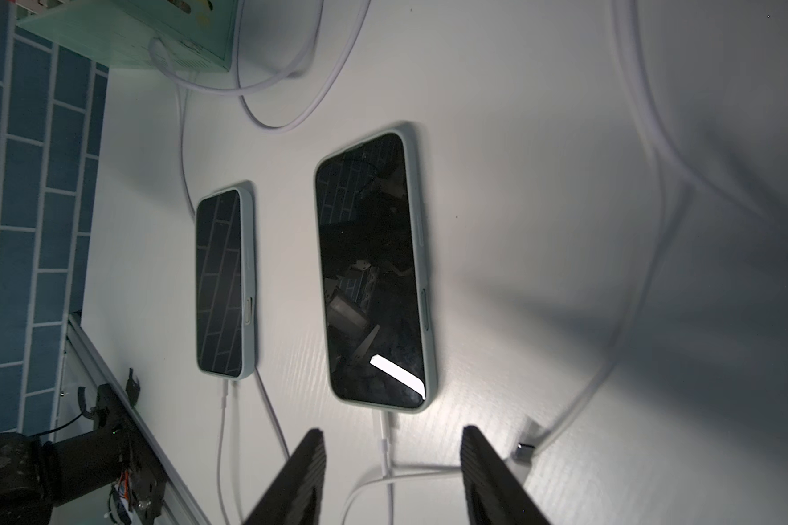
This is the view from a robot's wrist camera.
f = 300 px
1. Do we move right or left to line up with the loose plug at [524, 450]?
right
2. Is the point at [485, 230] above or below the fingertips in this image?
above
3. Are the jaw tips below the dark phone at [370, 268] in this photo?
yep
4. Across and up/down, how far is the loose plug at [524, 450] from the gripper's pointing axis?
right 0.07 meters, then down 0.05 meters
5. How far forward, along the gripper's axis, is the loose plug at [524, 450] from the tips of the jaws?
0.03 meters
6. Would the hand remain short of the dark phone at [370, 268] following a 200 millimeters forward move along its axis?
nope
